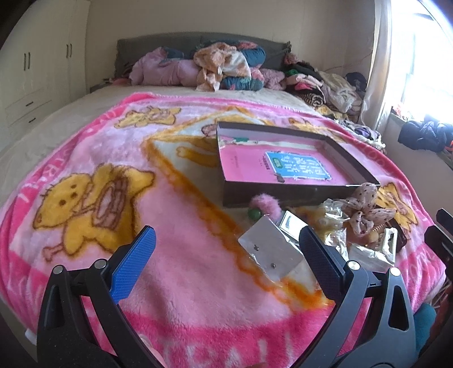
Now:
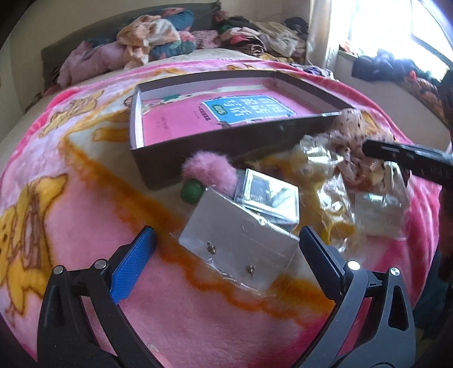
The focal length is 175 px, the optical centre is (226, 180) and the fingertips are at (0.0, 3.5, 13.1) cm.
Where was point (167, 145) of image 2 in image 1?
[247, 185]
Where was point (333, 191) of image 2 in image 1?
[336, 238]
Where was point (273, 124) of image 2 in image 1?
[311, 186]
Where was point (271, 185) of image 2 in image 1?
[299, 224]
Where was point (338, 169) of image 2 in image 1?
[347, 225]
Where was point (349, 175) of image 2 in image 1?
[356, 230]
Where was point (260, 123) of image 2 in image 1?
[302, 183]
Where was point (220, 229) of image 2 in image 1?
[264, 238]
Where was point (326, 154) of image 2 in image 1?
[339, 213]
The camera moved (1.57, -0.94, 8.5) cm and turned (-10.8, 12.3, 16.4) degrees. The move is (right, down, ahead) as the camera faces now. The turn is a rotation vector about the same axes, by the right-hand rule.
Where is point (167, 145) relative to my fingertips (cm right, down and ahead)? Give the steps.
Same point in image 1: (247, 185)
Lens distortion: too large to triangulate
Depth by eye ≈ 11.1 cm
Right of the camera ≈ -3.9 cm
Down from the camera ≈ -2.3 cm
From the fingertips = (right, down, depth) − fingertips = (-3.9, -2.3, 11.1) − (0.0, 3.5, 13.1) = (-3.9, -5.8, -2.0) cm
Would closing now pinch that exact spot? no
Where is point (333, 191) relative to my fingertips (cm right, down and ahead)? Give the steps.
Same point in image 1: (336, 238)
Lens distortion: too large to triangulate
Depth by eye ≈ 12.8 cm
Right of the camera ≈ 9.1 cm
Down from the camera ≈ 1.0 cm
From the fingertips = (right, down, depth) − fingertips = (9.1, 1.0, 12.8) − (0.0, 3.5, 13.1) = (9.1, -2.5, -0.3) cm
Would closing now pinch that exact spot? no
